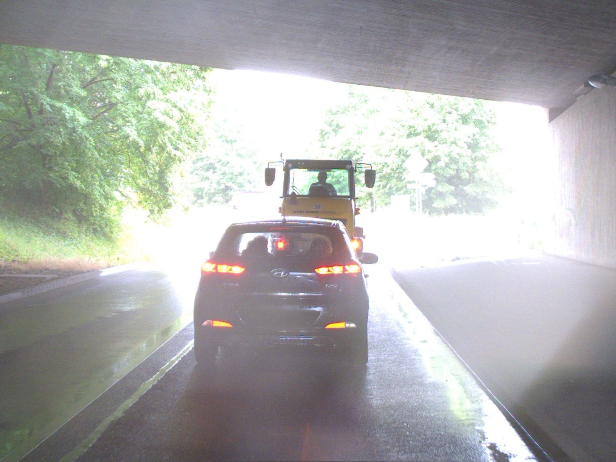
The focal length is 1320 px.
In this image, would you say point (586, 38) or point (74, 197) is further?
point (74, 197)

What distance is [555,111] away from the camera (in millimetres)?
38648

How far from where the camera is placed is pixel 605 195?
31.5 metres

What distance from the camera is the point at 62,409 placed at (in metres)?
10.2

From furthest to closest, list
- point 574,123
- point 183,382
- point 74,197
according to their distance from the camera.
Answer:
point 74,197
point 574,123
point 183,382

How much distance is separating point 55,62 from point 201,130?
8.52m

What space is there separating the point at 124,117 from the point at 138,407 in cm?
3307

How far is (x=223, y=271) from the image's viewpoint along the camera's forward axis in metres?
12.4

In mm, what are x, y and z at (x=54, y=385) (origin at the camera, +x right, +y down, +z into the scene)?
(-2239, 1357, 11663)

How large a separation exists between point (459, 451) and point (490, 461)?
358 mm

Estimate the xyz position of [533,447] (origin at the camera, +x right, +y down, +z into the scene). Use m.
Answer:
(1.48, 1.41, 8.65)

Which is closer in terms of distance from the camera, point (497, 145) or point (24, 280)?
point (24, 280)

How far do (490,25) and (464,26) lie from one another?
51 cm

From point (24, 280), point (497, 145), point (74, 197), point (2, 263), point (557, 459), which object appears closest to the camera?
point (557, 459)

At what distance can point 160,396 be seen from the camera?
11.1 meters

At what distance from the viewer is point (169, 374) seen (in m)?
12.2

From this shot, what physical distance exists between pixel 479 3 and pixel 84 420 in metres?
16.2

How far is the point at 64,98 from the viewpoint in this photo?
36.8 metres

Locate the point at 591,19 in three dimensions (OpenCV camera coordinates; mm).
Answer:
(5437, -4031, 25261)

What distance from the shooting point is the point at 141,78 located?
121 feet

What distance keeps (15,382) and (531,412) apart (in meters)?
4.79

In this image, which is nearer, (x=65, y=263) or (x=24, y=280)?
(x=24, y=280)

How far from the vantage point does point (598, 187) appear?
3243 cm
